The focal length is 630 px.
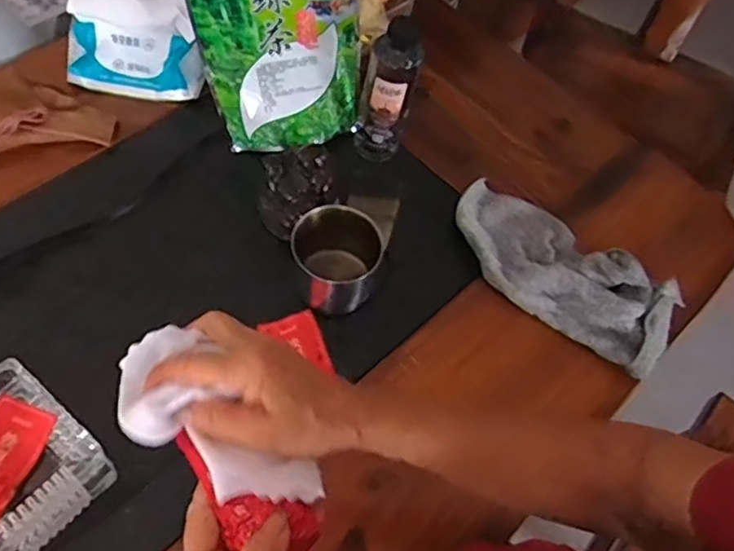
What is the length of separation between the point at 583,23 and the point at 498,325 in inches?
35.84

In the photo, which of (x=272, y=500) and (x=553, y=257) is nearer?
(x=272, y=500)

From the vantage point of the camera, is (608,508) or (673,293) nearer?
(608,508)

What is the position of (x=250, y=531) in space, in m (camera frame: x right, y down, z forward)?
(-0.066, 0.145, 0.360)

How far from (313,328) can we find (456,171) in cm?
27.5

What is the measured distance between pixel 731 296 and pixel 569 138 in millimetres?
1147

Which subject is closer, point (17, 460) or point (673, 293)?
point (17, 460)

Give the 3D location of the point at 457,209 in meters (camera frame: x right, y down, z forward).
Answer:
(0.100, -0.075, 0.708)

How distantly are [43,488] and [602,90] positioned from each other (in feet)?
4.312

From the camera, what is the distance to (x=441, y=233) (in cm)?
70.0

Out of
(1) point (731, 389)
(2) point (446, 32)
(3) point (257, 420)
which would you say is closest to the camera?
(3) point (257, 420)

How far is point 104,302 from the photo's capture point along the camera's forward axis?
2.143ft

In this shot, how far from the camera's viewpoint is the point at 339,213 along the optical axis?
2.088 ft

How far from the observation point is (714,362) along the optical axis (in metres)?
1.677

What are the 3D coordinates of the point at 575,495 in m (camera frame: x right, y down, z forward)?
(0.123, 0.129, 0.383)

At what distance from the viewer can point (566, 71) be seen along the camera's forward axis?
138.9 centimetres

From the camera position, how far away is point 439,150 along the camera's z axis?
765mm

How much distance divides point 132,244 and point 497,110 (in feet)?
1.560

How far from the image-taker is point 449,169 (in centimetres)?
76.6

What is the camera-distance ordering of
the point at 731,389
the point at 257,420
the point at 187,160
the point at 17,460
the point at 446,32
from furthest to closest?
the point at 731,389
the point at 446,32
the point at 187,160
the point at 17,460
the point at 257,420

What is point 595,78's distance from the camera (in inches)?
53.99

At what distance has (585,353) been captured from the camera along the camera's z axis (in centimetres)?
64.4

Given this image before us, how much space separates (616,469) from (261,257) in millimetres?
422
